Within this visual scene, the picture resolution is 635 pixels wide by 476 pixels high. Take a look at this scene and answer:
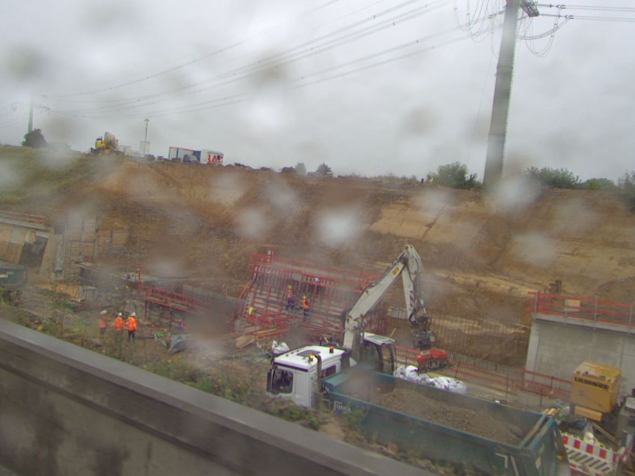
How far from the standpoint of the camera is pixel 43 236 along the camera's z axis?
58.6 metres

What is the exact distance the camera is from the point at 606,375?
19901 mm

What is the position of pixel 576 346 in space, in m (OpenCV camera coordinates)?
(13.91, 5.61, 30.02)

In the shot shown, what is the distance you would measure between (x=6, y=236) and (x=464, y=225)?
54.0 m

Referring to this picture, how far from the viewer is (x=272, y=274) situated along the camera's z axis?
39.3 metres

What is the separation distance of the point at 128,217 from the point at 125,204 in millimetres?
1936

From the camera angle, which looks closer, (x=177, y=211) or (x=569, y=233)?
(x=569, y=233)

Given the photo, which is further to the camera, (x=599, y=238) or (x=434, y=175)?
(x=434, y=175)

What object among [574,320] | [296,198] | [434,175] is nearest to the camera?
[574,320]

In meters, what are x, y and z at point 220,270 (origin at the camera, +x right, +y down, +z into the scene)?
(-10.65, 3.41, 58.14)

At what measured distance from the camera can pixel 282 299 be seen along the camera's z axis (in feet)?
130

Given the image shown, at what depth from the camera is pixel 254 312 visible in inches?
1558

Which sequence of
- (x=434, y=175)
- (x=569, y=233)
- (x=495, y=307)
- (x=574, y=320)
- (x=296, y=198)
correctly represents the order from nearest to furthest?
(x=574, y=320)
(x=495, y=307)
(x=569, y=233)
(x=296, y=198)
(x=434, y=175)

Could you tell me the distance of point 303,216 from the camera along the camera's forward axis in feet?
221

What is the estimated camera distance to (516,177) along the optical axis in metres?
78.9

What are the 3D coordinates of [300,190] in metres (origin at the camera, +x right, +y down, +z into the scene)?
(-2.33, -6.10, 70.88)

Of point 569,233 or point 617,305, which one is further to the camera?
point 569,233

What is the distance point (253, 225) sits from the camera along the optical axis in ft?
213

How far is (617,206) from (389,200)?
2397cm

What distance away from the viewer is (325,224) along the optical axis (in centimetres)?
6538

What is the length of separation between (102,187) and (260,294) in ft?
125

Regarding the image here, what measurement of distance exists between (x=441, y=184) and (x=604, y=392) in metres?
57.8

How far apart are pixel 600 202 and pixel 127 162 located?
59.3m
